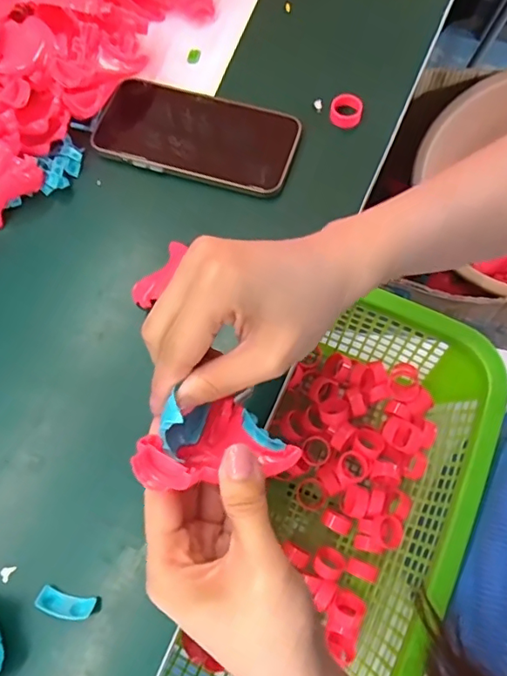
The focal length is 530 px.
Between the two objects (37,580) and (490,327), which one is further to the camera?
(490,327)

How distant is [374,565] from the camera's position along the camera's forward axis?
0.436 metres

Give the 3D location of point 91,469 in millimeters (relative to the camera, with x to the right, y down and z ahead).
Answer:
(-104, 84, 340)

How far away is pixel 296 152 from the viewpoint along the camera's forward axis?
43.0 cm

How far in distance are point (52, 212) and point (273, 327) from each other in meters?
0.263

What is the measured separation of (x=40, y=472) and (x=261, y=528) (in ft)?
0.601

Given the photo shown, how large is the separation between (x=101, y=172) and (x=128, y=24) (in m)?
0.124

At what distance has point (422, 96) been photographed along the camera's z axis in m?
0.786

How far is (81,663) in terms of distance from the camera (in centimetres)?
30.3

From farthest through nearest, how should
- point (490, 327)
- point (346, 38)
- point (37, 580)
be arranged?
1. point (490, 327)
2. point (346, 38)
3. point (37, 580)

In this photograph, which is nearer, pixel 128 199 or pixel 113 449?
pixel 113 449

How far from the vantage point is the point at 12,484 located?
0.343m

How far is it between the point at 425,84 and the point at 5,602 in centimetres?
81.4

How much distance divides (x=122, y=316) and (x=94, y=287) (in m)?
0.037

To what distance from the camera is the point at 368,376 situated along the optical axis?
0.477m

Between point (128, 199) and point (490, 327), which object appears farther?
point (490, 327)

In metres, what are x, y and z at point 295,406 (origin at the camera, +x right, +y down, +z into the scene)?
(0.038, 0.062, 0.480)

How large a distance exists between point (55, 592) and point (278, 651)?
0.160 metres

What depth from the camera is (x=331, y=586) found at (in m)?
0.419

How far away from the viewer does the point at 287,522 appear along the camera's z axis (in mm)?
462

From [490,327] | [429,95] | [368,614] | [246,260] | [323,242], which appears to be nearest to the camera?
[246,260]

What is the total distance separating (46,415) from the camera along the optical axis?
356mm

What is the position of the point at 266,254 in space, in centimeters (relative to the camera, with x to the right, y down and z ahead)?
(0.6, -3.8, 23.9)
